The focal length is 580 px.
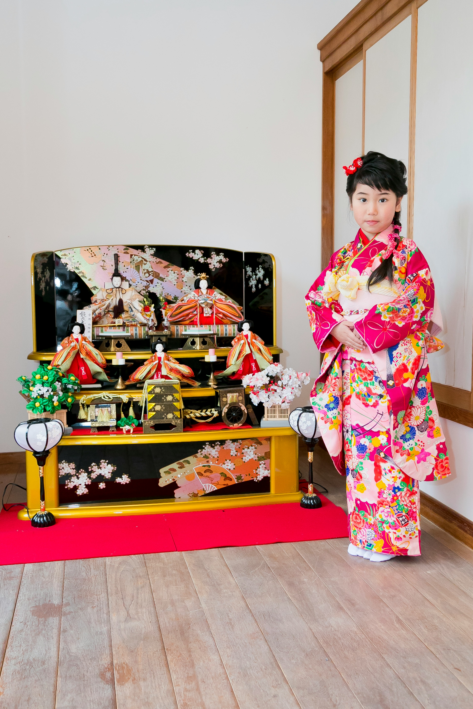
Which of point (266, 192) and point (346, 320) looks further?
point (266, 192)

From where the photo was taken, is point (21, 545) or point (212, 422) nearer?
point (21, 545)

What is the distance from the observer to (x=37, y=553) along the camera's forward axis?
7.04ft

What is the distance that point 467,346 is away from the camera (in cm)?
229

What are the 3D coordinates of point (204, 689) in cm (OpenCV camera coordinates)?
(-8, 81, 140)

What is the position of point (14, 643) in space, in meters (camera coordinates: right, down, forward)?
(-0.61, 0.80, 1.59)

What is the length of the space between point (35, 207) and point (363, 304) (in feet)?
6.80

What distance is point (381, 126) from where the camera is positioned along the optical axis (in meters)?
2.96

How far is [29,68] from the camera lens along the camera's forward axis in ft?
10.4

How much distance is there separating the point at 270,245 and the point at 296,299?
374mm

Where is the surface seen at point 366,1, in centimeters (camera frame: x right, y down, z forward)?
(66, -179, 291)

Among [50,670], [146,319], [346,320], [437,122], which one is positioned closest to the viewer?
[50,670]

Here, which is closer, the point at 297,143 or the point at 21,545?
the point at 21,545

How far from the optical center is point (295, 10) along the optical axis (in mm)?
3467

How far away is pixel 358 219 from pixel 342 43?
1.74m

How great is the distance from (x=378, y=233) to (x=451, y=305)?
548mm

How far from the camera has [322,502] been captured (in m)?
2.69

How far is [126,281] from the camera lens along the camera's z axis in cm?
322

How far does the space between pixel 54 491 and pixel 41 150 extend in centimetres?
190

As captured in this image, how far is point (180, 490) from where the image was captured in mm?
2641

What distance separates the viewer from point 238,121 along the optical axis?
11.3 ft

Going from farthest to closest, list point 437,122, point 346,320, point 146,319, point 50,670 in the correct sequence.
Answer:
point 146,319
point 437,122
point 346,320
point 50,670

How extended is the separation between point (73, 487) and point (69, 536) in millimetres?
287
